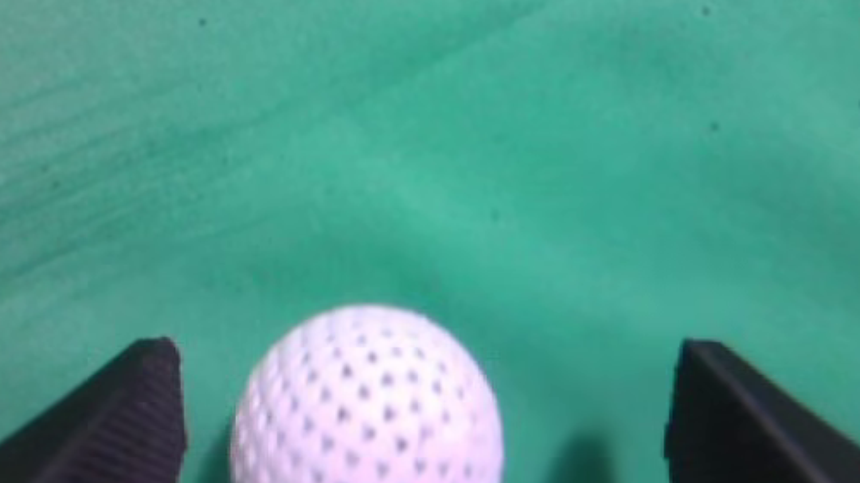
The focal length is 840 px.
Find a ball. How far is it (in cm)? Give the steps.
Position in the image: (367, 437)
Opposite edges: (231, 453), (503, 453)
Size in the image = 503 − 231 = 272 px
Physical size ≈ 3.8 cm
Distance from the camera = focal length × physical size / size in the image = 840 × 3.8 / 272 = 11.7 cm
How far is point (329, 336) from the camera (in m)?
0.116
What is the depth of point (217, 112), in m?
0.146
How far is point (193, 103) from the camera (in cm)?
14.6
